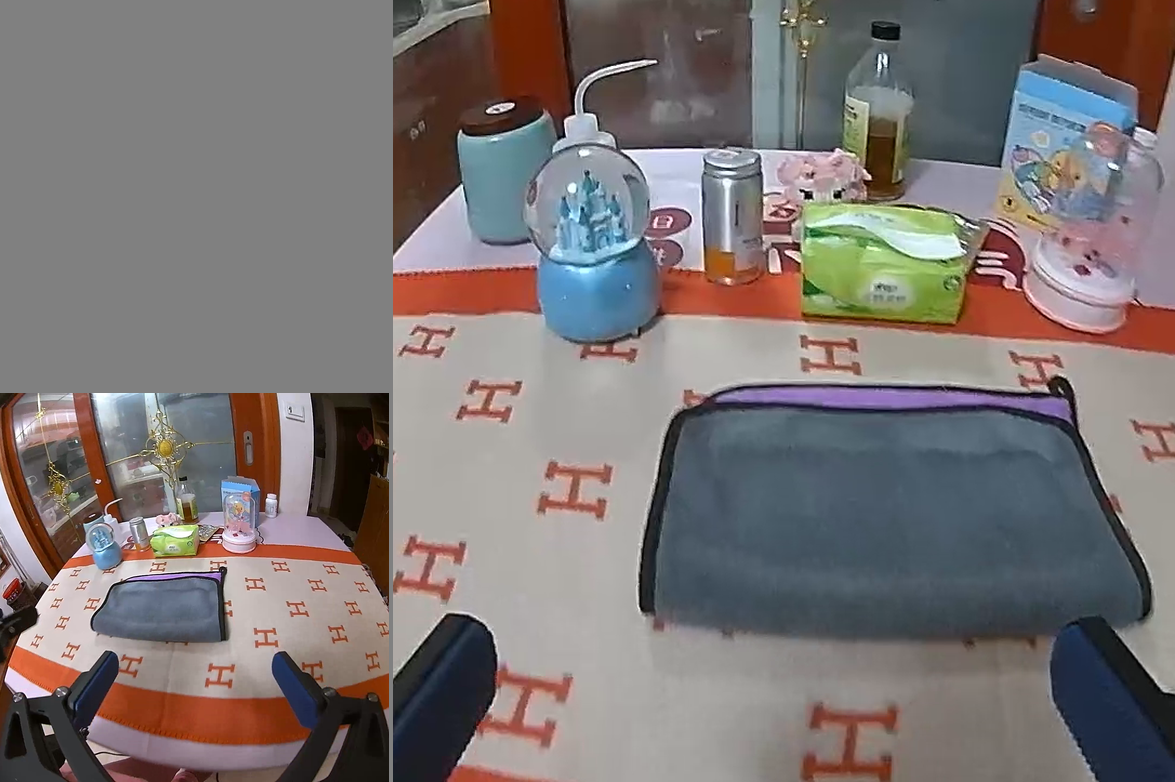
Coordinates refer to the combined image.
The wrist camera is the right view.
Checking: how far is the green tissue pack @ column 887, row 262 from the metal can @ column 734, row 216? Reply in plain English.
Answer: The Euclidean distance from the green tissue pack @ column 887, row 262 to the metal can @ column 734, row 216 measures 13.6 cm.
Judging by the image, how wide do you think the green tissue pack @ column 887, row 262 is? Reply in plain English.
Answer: The span of the green tissue pack @ column 887, row 262 from edge to edge is 14.1 cm.
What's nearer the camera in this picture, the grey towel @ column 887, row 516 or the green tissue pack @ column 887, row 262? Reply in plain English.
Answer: Of the grey towel @ column 887, row 516 and the green tissue pack @ column 887, row 262, the lower depth value goes to the grey towel.
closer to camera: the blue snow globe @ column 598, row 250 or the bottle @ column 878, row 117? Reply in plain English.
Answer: From the camera's viewpoint, the closer of the blue snow globe @ column 598, row 250 and the bottle @ column 878, row 117 is the blue snow globe.
